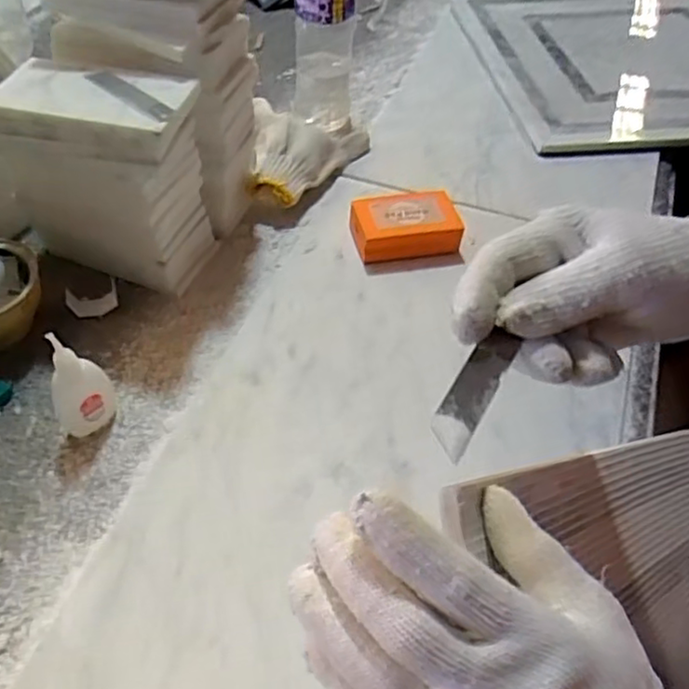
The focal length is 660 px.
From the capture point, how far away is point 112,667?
0.363 meters

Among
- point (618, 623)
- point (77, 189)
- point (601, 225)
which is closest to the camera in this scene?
point (618, 623)

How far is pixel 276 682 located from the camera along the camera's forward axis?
367 mm

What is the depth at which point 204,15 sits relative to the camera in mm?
492

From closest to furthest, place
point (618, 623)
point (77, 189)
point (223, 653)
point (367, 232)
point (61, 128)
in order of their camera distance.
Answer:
1. point (618, 623)
2. point (223, 653)
3. point (61, 128)
4. point (77, 189)
5. point (367, 232)

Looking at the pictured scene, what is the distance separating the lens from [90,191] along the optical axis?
0.507 m

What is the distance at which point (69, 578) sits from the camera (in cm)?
40.4

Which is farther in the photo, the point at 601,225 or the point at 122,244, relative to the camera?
the point at 122,244

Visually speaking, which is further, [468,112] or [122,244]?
[468,112]

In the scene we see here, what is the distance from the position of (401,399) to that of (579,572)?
0.244 m

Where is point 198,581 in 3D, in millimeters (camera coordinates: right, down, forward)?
(-92, 149, 401)

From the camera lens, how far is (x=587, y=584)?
10.87 inches

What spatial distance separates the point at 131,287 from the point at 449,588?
44.4 centimetres

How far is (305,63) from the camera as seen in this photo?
0.751 meters

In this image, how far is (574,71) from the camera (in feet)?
2.754

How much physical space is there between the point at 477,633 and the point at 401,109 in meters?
0.675

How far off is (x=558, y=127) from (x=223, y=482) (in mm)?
552

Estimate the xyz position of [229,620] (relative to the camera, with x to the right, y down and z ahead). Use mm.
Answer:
(-70, 167, 388)

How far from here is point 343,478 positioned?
463mm

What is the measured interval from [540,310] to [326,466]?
0.707ft

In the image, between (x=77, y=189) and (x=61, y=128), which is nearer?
(x=61, y=128)

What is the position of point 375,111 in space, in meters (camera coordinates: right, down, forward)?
(0.034, -0.276, 0.792)

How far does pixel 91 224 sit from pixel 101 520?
25.7 centimetres
